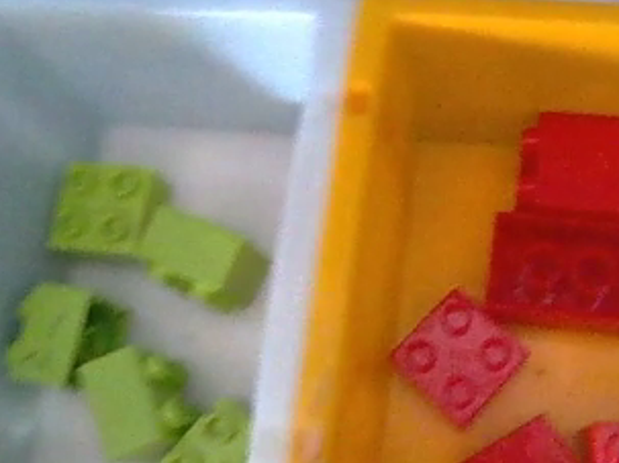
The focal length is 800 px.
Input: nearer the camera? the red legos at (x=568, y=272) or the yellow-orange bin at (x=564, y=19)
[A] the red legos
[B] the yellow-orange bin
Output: B
